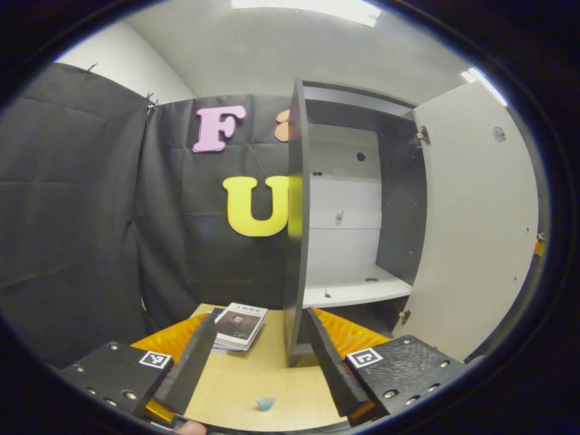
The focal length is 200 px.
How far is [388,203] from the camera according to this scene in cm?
69.3

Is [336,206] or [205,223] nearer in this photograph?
[336,206]

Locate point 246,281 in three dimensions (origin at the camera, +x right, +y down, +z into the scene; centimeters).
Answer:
(-21.1, 36.3, 89.7)

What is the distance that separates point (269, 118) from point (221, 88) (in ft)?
6.45

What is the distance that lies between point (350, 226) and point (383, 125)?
0.47 meters

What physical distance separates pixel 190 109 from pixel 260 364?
4.872 ft

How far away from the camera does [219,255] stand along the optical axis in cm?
87.2

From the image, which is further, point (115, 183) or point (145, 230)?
point (145, 230)

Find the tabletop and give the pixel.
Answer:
[260,374]

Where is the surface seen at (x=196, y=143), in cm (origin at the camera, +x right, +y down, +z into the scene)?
(-49.1, -46.3, 88.0)

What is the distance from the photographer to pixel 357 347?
85mm

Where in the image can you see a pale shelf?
[356, 293]

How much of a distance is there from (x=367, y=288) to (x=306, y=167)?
0.44 m

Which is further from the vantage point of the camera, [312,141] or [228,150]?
[228,150]

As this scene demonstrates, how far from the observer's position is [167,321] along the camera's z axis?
79.9 centimetres

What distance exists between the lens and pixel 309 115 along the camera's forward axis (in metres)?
0.57

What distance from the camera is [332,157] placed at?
2.396 feet

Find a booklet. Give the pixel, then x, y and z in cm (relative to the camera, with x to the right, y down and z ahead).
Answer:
[239,325], at (-16.9, 45.7, 59.1)

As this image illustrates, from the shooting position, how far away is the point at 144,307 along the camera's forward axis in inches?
29.17

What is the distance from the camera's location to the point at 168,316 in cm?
79.8
